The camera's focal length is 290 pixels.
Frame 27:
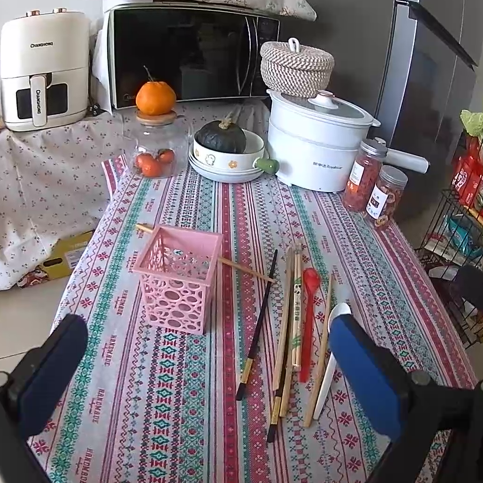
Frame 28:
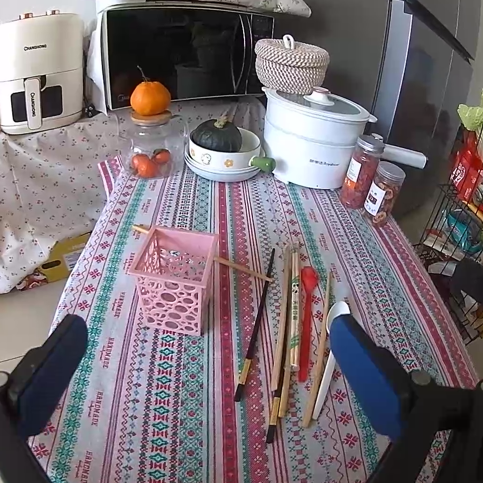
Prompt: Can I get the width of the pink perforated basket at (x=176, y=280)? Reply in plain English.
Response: 80 mm, roughly.

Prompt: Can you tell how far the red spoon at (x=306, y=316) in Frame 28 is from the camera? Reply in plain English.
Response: Close to 352 mm.

